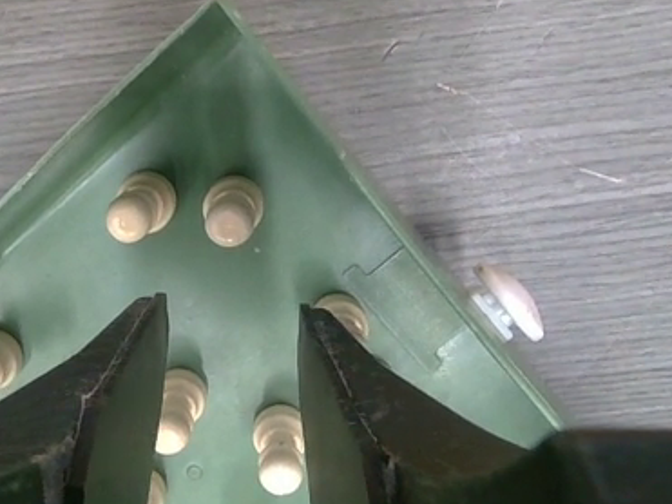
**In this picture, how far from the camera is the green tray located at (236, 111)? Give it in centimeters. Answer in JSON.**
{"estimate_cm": 18.3}

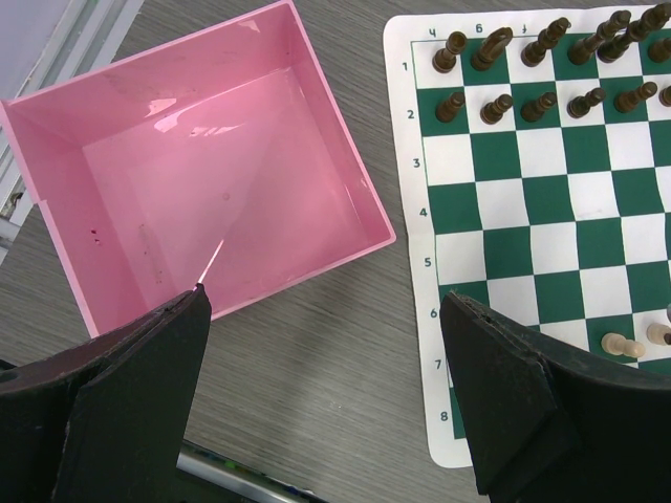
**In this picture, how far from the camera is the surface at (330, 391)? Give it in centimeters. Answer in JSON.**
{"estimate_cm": 28.9}

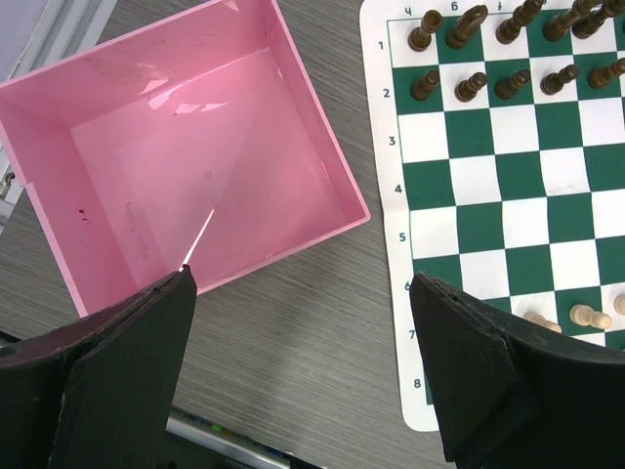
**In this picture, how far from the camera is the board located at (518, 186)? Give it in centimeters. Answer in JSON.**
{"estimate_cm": 29.5}

